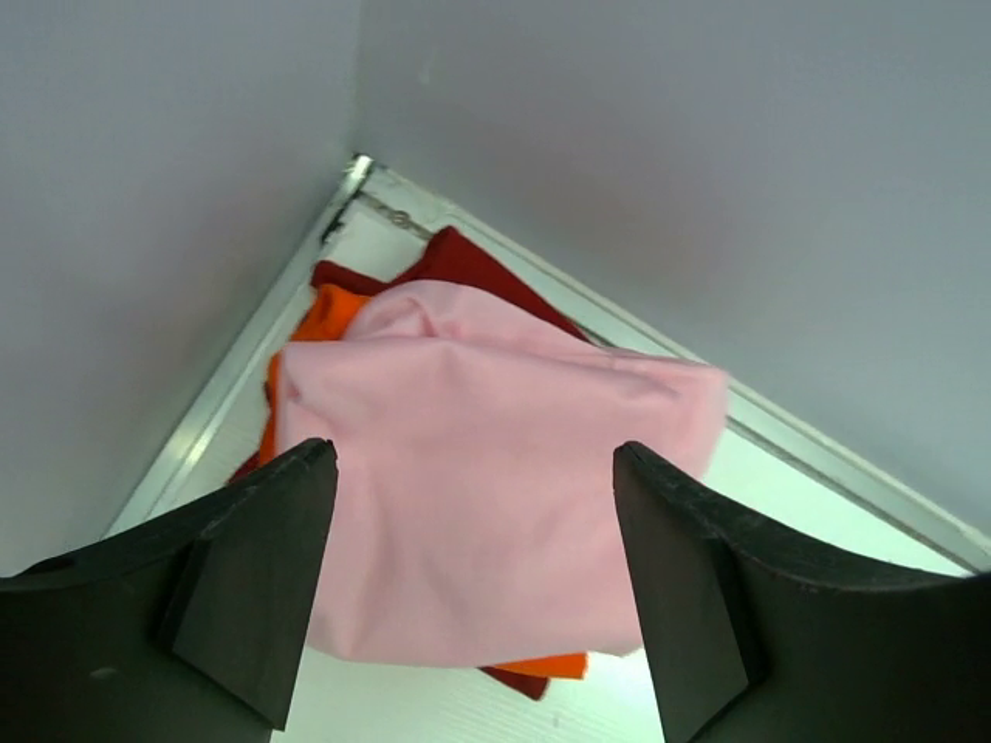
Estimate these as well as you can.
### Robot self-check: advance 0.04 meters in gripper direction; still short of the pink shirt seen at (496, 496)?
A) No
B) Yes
B

